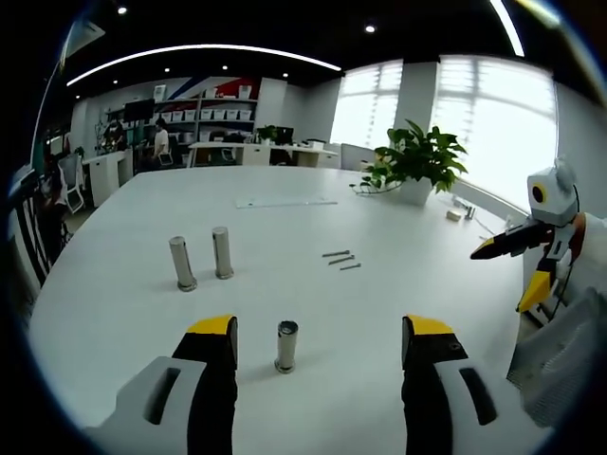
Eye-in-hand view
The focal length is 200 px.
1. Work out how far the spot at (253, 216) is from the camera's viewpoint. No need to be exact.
0.42 m
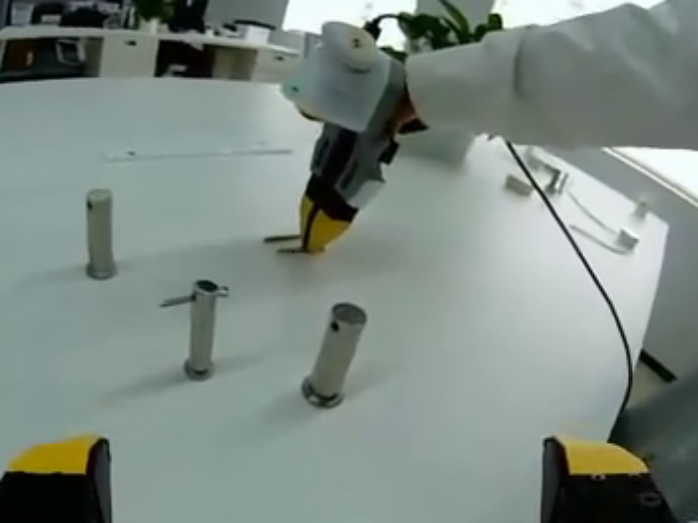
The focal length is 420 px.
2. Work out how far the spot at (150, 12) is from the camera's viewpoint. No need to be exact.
2.58 m
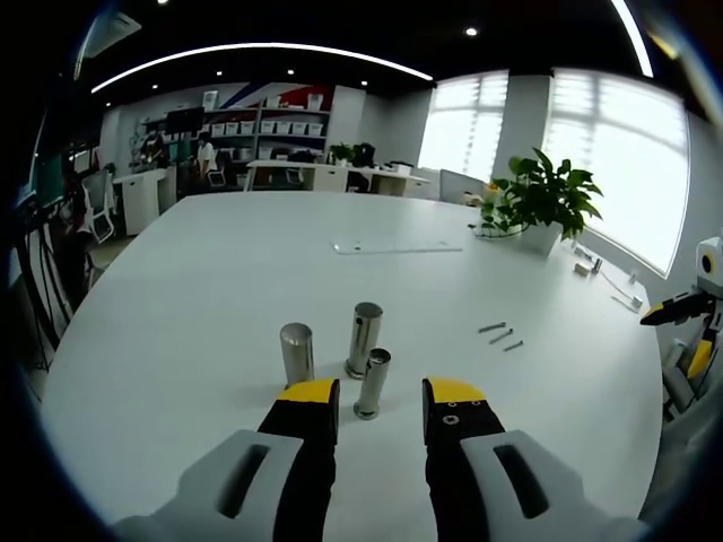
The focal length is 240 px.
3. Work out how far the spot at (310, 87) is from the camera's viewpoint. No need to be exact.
4.01 m
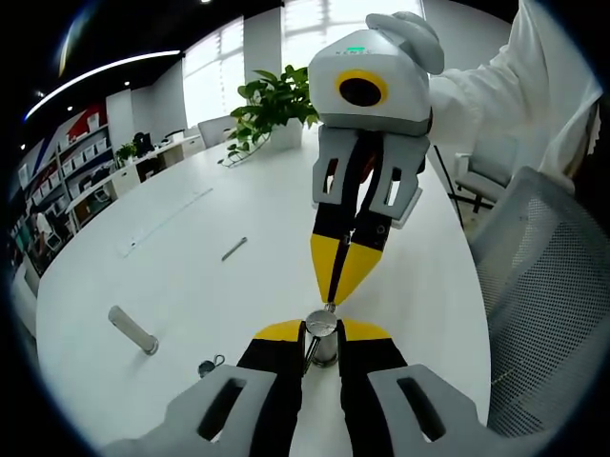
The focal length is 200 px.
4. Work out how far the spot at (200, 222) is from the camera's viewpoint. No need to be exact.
0.34 m
